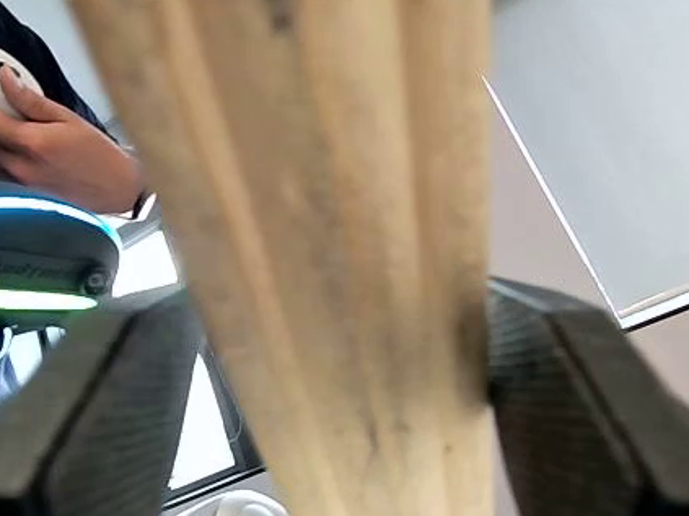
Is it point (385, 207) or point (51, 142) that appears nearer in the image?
point (385, 207)

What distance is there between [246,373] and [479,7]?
0.062 metres

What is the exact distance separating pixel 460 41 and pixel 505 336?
0.045 m

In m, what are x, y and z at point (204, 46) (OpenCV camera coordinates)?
(-0.017, -0.026, 0.060)

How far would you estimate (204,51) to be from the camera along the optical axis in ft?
0.199

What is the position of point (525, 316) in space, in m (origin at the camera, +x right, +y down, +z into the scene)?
(0.027, 0.009, 0.075)

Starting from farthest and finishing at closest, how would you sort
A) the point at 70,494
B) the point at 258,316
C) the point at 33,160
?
the point at 33,160
the point at 258,316
the point at 70,494

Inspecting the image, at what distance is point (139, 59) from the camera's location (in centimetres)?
6.0

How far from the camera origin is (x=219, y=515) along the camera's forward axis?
0.295m

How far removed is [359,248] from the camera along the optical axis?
0.235ft

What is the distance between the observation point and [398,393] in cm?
8.2

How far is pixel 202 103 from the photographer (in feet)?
0.206

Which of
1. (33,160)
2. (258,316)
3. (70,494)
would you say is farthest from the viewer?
(33,160)

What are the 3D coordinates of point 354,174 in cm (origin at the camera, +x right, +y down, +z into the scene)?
(0.1, -1.1, 6.8)

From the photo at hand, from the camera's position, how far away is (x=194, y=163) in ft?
0.215

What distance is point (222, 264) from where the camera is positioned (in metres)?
0.071

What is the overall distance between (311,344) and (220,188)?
2.8cm

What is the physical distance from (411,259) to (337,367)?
21mm

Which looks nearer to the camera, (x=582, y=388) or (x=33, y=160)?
(x=582, y=388)

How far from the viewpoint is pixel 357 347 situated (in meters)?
0.078

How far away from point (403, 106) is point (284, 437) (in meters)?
0.057
